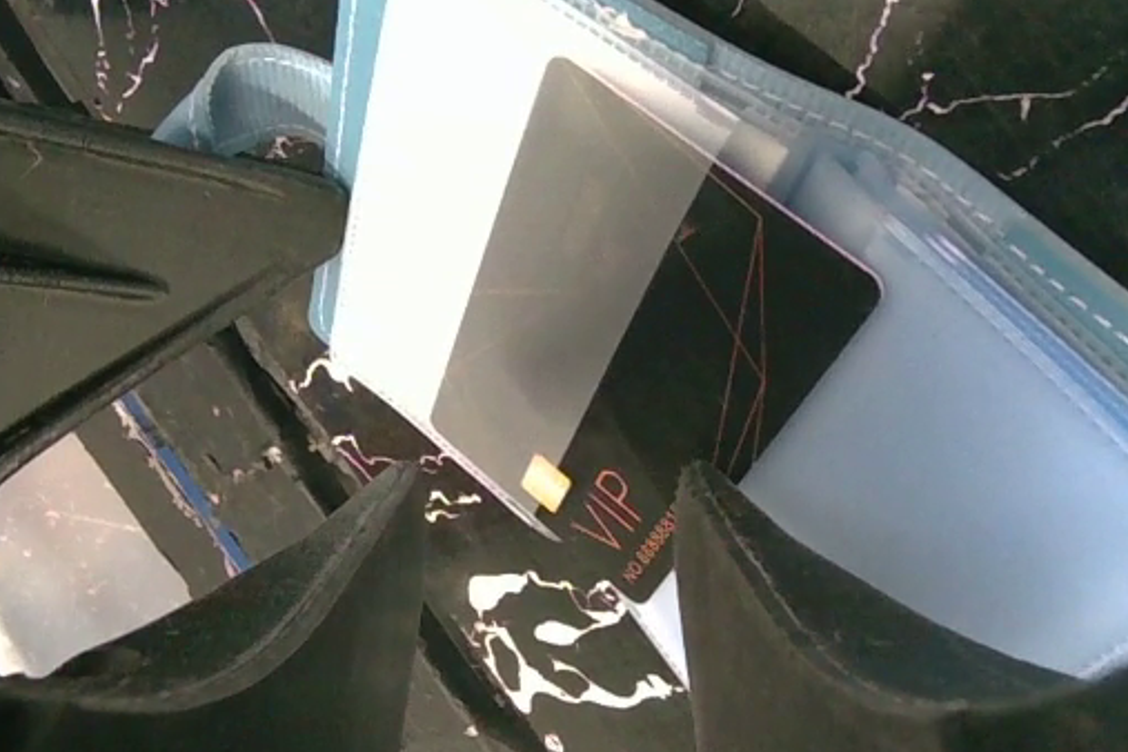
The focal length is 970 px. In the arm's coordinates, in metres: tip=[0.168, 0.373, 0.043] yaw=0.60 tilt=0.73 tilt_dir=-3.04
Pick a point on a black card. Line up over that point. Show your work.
Black card: at (666, 308)
Spot straight below the gripper: (597, 435)
Offset right in the image ≈ 0.012 m
Offset up in the image ≈ 0.028 m
Image right, in the arm's axes = (cos(yaw), sin(yaw)) = (cos(0.60), sin(0.60)) = (0.825, 0.565)
Image up, in the arm's axes = (-sin(yaw), cos(yaw)) = (-0.565, 0.825)
Move = offset right * image right + offset up * image up = 0.012 * (0.825, 0.565) + 0.028 * (-0.565, 0.825) = (-0.006, 0.030) m
Goal = tip + move = (0.168, 0.373) + (-0.006, 0.030) = (0.162, 0.403) m
Distance to move = sqrt((-0.006)^2 + 0.030^2) = 0.031 m
Lined up to begin with (within 0.02 m)? 0.031 >= 0.02, so no
